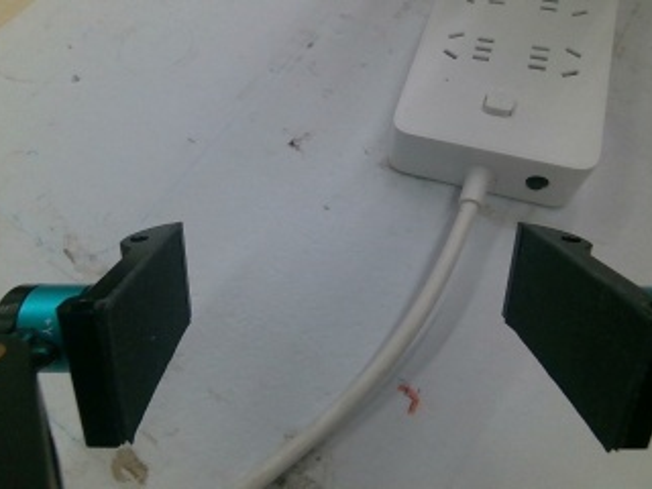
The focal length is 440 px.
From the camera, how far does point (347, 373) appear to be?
179 mm

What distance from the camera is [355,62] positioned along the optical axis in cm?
26.0

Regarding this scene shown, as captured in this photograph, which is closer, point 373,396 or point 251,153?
point 373,396

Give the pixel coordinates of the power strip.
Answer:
(502,100)

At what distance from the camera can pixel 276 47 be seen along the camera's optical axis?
271 mm

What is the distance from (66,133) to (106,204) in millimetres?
64

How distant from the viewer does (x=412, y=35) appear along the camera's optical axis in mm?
266

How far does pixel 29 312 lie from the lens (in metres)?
0.08

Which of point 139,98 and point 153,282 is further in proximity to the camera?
point 139,98

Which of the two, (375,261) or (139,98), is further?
(139,98)

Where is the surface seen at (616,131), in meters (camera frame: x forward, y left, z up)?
(0.224, -0.144, 0.056)

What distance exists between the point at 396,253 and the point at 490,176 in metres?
0.05

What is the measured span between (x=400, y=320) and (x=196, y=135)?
0.15m

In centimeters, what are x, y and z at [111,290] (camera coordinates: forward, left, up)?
(7.3, 3.6, -0.8)

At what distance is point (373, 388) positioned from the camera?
0.18m

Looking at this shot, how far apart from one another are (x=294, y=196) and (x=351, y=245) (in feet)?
0.13

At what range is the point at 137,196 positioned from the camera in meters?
0.23

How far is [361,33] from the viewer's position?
10.64 inches
